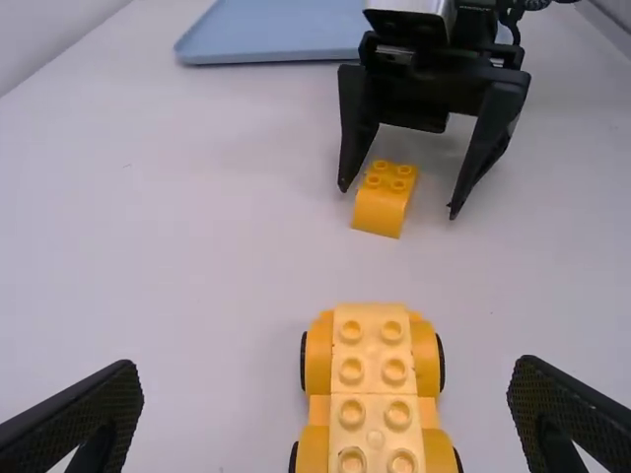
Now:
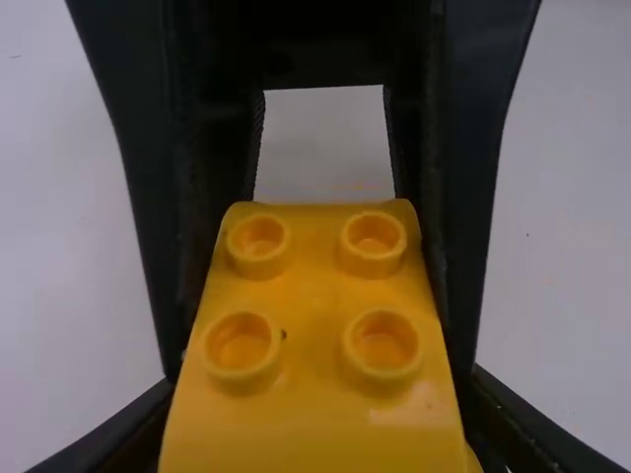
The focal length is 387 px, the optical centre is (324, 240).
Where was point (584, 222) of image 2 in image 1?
[532, 304]
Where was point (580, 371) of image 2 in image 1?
hidden
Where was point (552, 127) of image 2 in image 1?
[518, 226]
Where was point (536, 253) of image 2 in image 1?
[498, 327]
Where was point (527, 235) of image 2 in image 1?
[493, 313]
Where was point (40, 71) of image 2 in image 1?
[144, 178]
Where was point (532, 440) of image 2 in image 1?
on the gripper
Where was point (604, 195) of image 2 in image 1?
[549, 283]
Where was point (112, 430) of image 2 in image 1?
on the gripper
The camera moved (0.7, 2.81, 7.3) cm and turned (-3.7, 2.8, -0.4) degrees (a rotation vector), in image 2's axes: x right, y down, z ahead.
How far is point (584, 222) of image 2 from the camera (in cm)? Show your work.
In image 1: (532, 304)
Lens distortion: small
Corrected for the turn = (532, 304) rotated by (3.7, -2.8, 0.4) degrees = (506, 279)
Parallax in x = 506 - 584 = -78 px
Pixels from centre = 506 - 324 = 182 px
Depth = (focal length × move right - pixels from centre × move ahead) / parallax = (387 × 0.7 - 182 × 7.3) / (-78) = (270.9 - 1328.6) / (-78) = -1057.7 / (-78) = 13.6 cm
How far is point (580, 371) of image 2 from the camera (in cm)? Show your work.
In image 1: hidden, so can't triangulate
Depth ≈ 10.5 cm
